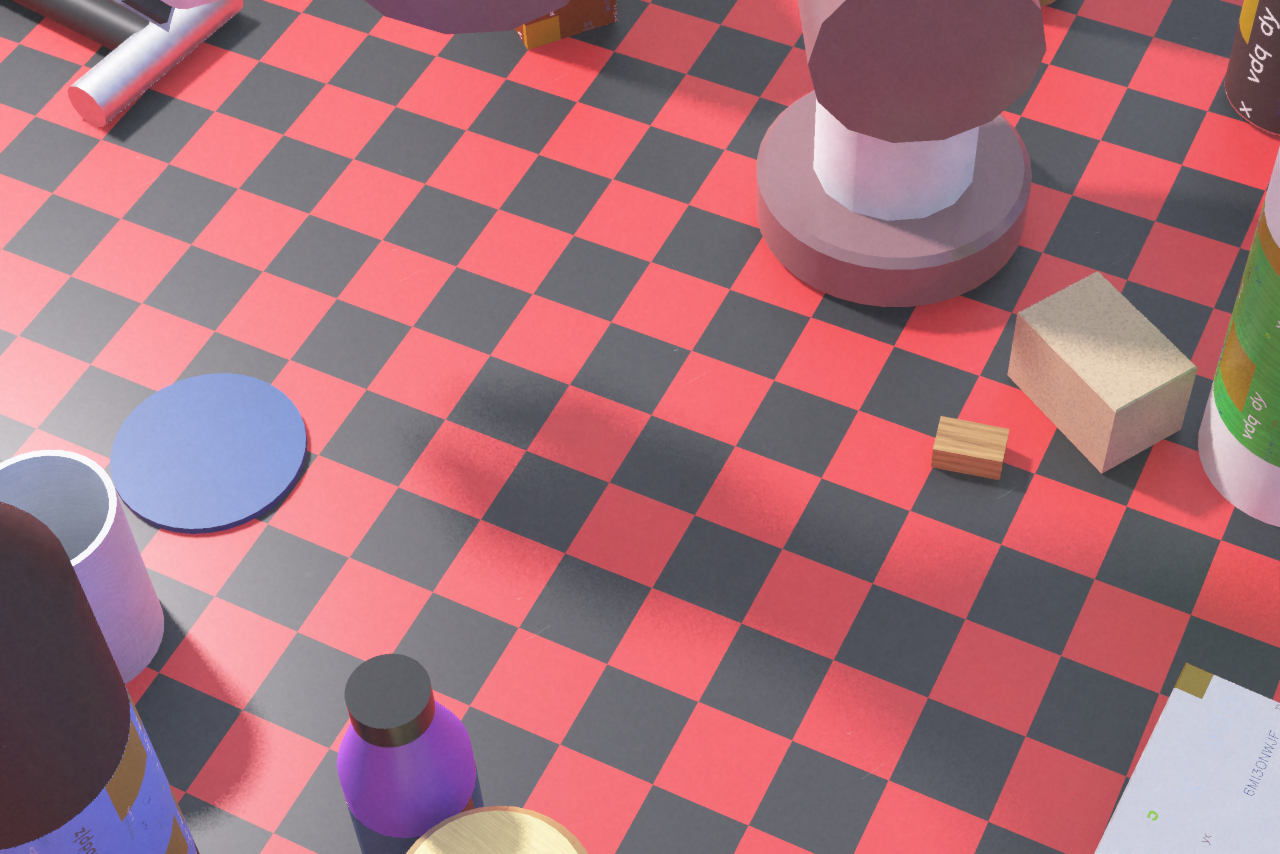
how far away is the box seen at x=1100, y=371 from the camera in this shot
Use cm. No need to be exact.
=> 94
Could you check which is nearer to the camera, the bottle seen at x=402, y=756 or point x=101, y=259?
=> bottle seen at x=402, y=756
What's the z-distance of the block seen at x=969, y=448 from the camera, in cm? No need to be exact.
=> 95
distance from camera to point x=349, y=435, in cm? No need to be exact.
=> 99
